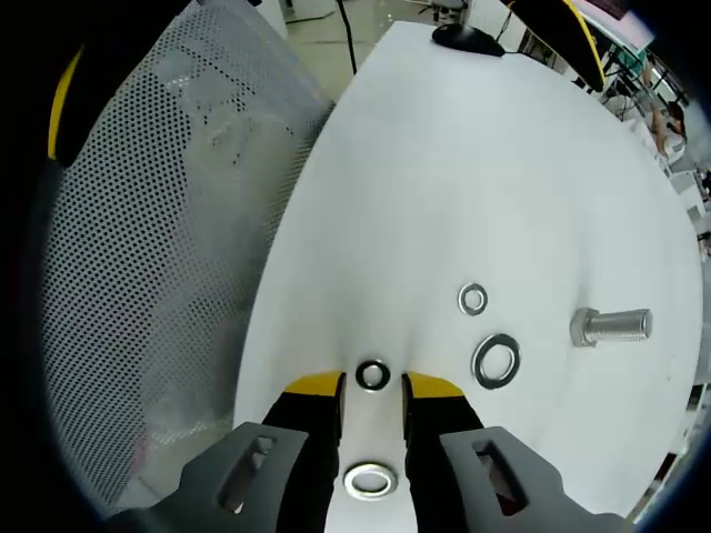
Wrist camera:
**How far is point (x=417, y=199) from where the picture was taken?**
~14.5 centimetres

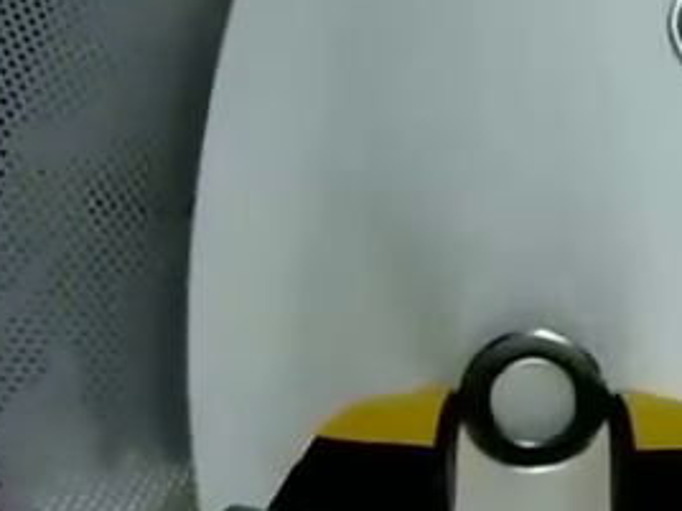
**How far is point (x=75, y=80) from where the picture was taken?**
~14.6 centimetres

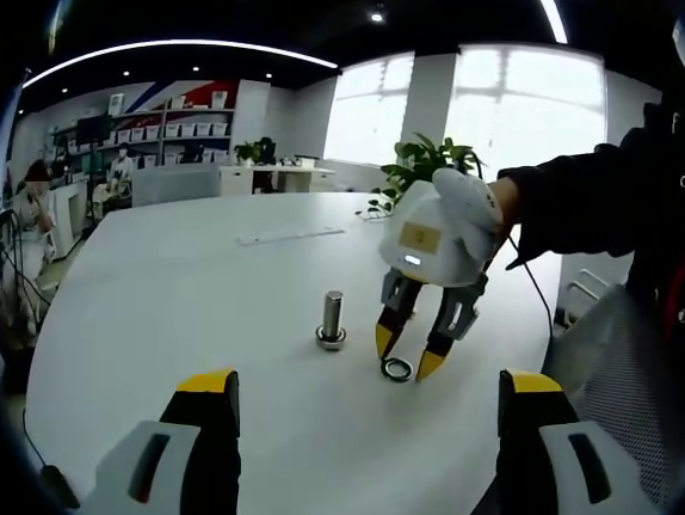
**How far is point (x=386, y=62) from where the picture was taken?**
~294.0 centimetres

